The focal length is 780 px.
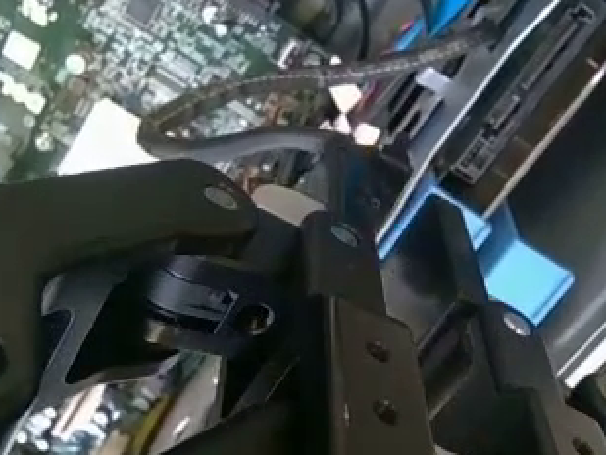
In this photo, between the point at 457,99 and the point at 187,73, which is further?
the point at 187,73

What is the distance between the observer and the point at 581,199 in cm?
27.5

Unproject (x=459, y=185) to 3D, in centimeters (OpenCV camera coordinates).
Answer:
(4.4, -1.2, 21.7)

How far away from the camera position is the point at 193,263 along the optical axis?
0.107 meters

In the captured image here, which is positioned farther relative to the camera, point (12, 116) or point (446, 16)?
point (12, 116)

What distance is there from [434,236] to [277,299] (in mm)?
47

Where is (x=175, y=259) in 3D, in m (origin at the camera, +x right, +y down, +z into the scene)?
(-0.017, 0.004, 0.104)

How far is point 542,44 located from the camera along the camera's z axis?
0.665 ft

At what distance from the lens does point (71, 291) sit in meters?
0.094

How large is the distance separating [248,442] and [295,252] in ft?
0.134

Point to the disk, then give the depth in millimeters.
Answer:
[520,112], 208 millimeters

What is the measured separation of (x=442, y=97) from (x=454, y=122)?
3.4cm

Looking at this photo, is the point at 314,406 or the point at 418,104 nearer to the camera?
the point at 314,406

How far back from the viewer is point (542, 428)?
9.4 centimetres

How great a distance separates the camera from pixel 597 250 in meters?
0.247

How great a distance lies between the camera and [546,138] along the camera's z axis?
0.210 meters

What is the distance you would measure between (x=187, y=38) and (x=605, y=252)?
19.7 centimetres

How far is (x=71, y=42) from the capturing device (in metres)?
0.345
